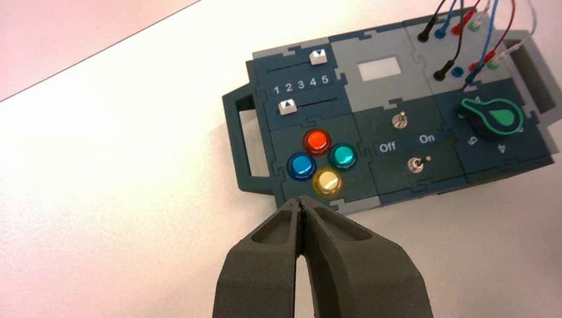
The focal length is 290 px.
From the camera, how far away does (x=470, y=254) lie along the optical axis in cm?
36.5

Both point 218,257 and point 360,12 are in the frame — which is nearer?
point 218,257

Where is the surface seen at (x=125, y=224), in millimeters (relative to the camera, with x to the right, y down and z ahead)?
(-219, 91, 402)

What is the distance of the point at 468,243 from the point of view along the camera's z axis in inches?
14.51

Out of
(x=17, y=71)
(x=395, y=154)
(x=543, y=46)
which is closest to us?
(x=395, y=154)

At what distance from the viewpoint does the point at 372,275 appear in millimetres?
71

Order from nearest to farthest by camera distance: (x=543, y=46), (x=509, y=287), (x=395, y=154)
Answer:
(x=395, y=154)
(x=509, y=287)
(x=543, y=46)

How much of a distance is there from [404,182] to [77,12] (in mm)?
603

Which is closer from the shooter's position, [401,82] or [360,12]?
[401,82]

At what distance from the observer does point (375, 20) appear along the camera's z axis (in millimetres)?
462

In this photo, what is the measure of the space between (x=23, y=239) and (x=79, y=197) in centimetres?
9.4

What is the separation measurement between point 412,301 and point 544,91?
1.305 ft

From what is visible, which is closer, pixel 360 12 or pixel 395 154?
pixel 395 154

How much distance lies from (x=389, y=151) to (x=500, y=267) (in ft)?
0.72

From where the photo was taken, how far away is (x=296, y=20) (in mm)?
473

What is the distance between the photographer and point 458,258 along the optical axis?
36.5cm

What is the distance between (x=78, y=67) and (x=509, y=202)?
684 mm

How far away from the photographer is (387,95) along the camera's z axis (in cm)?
33.4

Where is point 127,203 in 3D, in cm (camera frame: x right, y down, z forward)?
(-22.0, 6.3, 40.9)

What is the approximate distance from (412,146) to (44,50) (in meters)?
0.60

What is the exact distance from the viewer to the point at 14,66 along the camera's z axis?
481 mm

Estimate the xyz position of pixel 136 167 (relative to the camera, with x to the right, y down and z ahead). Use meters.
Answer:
(-0.213, 0.011, 0.423)

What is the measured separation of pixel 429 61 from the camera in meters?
0.34
